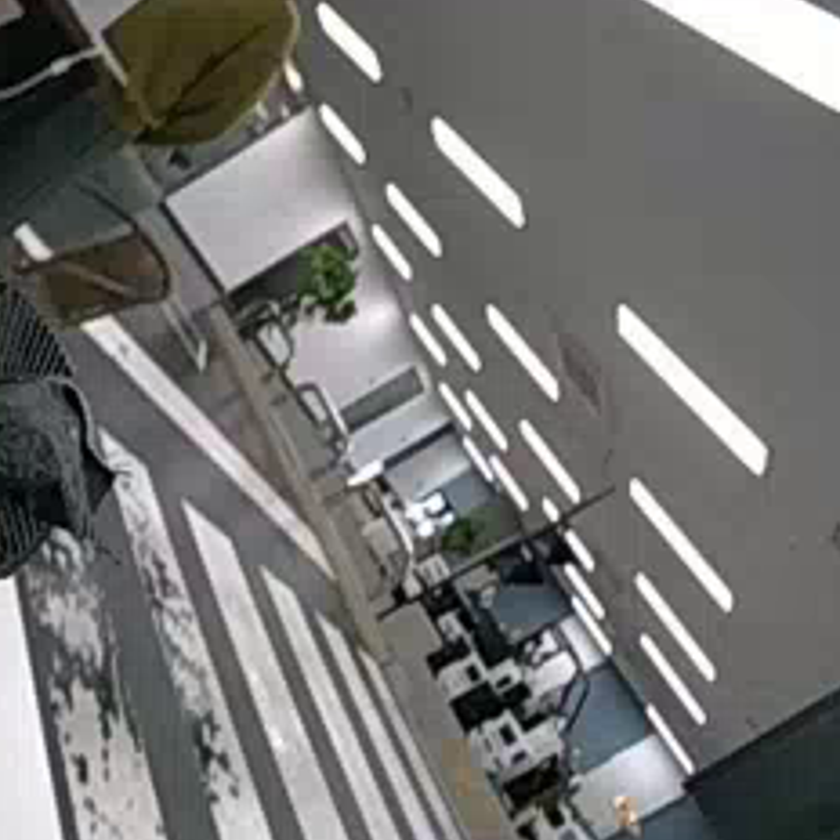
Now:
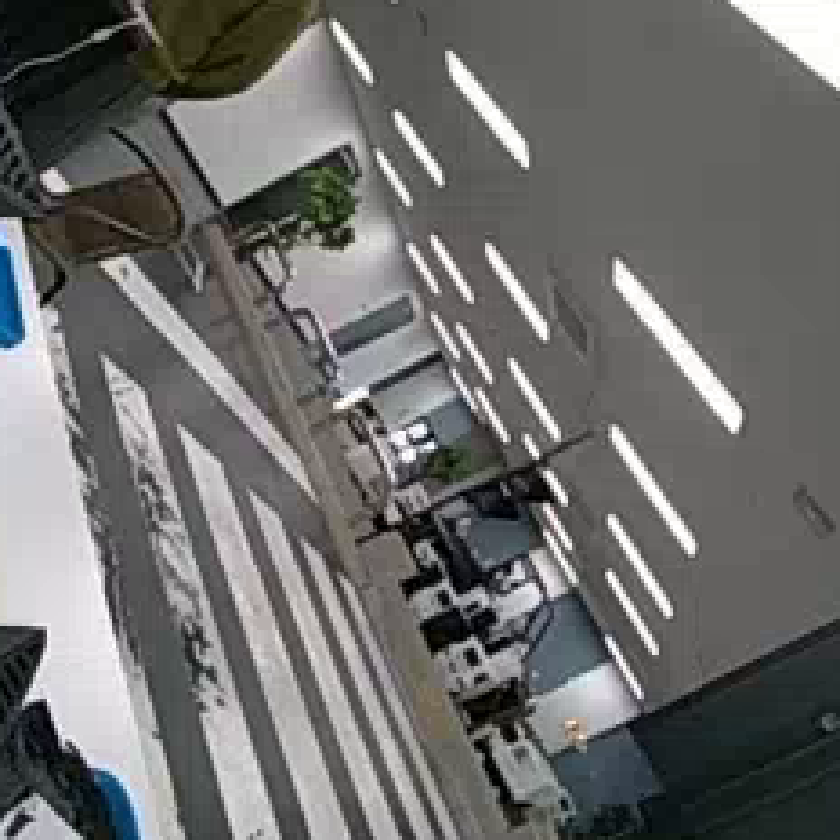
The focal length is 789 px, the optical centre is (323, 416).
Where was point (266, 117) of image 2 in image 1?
[264, 202]
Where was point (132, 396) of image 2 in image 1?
[131, 471]
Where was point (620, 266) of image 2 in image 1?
[626, 313]
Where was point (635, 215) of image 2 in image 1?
[634, 259]
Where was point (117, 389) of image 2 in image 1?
[115, 463]
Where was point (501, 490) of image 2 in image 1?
[522, 554]
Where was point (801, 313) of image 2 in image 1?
[817, 339]
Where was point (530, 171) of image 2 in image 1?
[525, 229]
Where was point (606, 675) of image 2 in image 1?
[652, 748]
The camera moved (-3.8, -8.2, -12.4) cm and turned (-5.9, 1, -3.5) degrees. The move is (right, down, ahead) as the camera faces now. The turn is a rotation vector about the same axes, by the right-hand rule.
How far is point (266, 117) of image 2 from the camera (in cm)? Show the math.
In image 1: (264, 202)
Lens distortion: small
Corrected for the turn = (264, 202) rotated by (5.9, -1, 3.5) degrees = (264, 108)
Disparity in y = 108 - 117 = -9 px, too small to triangulate
Estimated depth ≈ 765.4 cm
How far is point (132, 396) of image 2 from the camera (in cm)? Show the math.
In image 1: (131, 471)
Lens distortion: small
Corrected for the turn = (131, 471) rotated by (5.9, -1, 3.5) degrees = (116, 377)
Disparity in y = 377 - 396 = -19 px
Pixels from centre = 377 - 416 = -39 px
Depth = (focal length * move down - pixels from centre * move ahead) / disparity = (789 * (-8.2) - (-39) * (-12.4)) / (-19) = (-6469.8 - 483.6) / (-19) = -6953.4 / (-19) = 366.0 cm
